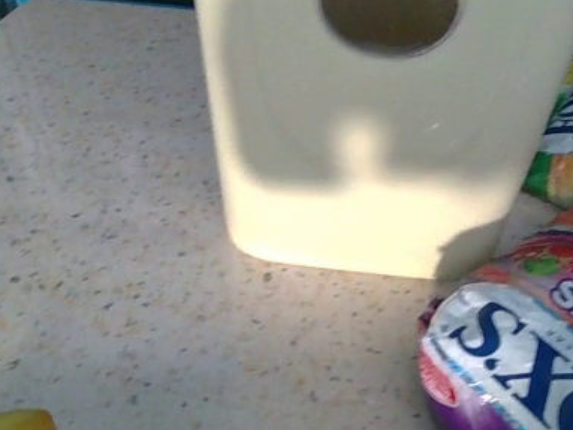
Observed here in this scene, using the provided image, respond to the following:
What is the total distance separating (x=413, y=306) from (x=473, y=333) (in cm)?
5.8

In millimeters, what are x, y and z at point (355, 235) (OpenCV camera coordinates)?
(27, 8, 222)

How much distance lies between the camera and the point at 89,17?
42.2 cm

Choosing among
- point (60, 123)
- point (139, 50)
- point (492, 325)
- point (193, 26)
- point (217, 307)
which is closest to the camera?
point (492, 325)

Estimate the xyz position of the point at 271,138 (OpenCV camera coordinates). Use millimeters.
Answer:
(-5, -26, 200)

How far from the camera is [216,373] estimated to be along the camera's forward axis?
0.205 m

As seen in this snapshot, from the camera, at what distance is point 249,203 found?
0.225 m

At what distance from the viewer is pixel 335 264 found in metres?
0.236

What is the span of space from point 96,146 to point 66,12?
0.171 m

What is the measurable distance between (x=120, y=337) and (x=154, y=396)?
0.029 meters

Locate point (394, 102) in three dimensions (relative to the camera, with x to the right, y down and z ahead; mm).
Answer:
(34, -35, 183)

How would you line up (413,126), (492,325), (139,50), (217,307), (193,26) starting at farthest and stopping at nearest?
1. (193,26)
2. (139,50)
3. (217,307)
4. (413,126)
5. (492,325)

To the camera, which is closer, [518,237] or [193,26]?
[518,237]

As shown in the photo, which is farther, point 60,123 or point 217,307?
point 60,123

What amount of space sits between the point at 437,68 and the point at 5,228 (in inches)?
7.67

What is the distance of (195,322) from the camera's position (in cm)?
22.2

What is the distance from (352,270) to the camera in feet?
0.780

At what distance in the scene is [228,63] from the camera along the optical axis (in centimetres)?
18.7

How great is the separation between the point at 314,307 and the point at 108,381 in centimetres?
7.8

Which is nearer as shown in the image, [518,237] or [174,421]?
[174,421]

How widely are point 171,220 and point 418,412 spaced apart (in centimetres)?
13.6

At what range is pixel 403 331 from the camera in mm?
217

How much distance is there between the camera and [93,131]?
0.316 metres
